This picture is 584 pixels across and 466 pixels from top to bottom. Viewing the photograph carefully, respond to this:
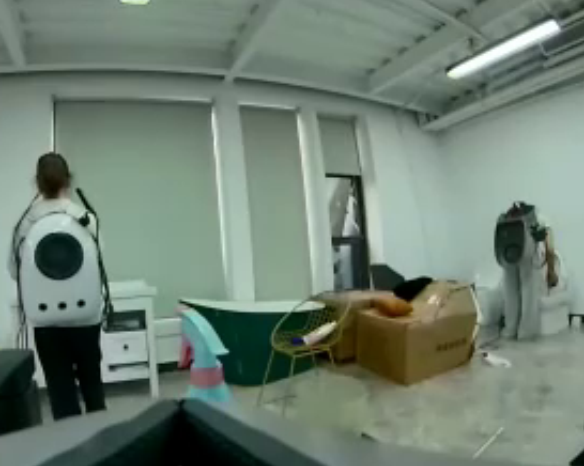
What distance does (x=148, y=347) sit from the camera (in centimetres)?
195.2

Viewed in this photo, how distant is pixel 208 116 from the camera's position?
3.03m

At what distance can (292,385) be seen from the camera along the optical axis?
228.1 centimetres

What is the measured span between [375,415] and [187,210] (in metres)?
2.17

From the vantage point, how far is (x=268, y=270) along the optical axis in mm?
3225

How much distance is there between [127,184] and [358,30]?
248.8cm

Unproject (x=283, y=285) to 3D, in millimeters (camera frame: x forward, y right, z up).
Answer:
(3315, -75, -529)

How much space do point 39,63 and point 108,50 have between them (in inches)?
23.26

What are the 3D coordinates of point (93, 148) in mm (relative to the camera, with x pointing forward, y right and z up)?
(2376, -1663, 771)

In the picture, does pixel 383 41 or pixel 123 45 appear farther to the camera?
pixel 383 41

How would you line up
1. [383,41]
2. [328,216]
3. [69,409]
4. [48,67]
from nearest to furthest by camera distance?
[69,409] → [48,67] → [383,41] → [328,216]

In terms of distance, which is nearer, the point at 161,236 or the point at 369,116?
the point at 161,236

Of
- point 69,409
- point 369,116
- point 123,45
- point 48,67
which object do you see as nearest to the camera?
point 69,409

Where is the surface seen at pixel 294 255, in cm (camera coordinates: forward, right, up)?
(342.3, 2.7, -23.1)

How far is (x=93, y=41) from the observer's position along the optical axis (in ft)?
6.95

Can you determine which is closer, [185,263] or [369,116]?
[185,263]

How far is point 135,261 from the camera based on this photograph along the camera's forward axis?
2.51 m

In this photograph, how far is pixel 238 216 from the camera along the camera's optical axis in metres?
2.98

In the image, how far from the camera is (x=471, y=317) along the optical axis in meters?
2.50

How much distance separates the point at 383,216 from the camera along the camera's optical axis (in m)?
3.92

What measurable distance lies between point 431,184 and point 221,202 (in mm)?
2935

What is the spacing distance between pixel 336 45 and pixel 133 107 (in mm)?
2008

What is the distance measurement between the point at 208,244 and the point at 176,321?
30.51 inches
